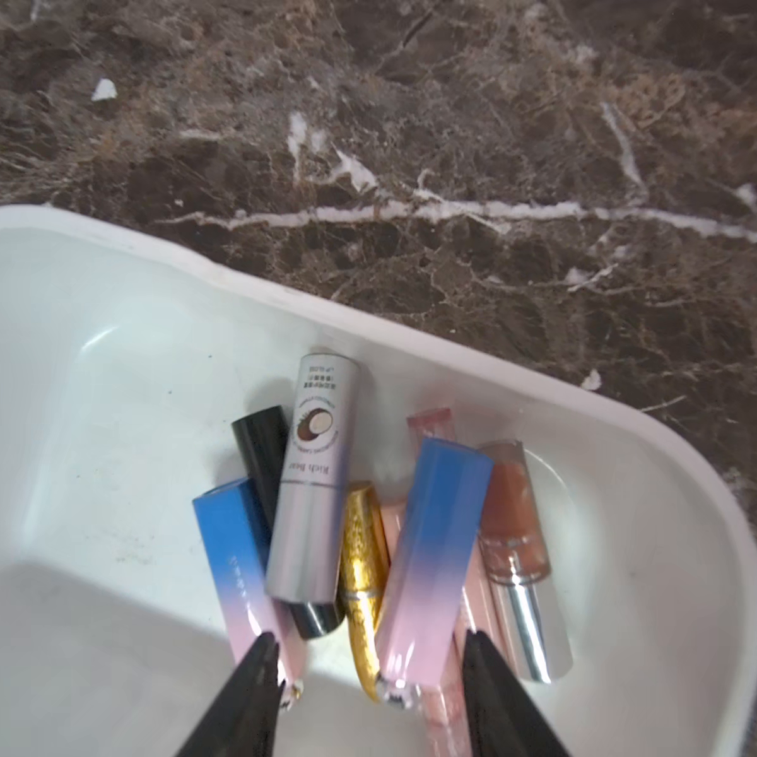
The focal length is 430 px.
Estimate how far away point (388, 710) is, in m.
0.17
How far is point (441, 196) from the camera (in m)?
0.17
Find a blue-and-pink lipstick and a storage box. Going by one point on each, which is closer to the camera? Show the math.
Blue-and-pink lipstick: at (430, 551), depth ≈ 13.4 cm
Storage box: at (31, 219), depth ≈ 11.1 cm
Comparison: 11.1 < 13.4
Closer: storage box
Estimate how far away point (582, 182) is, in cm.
16.9
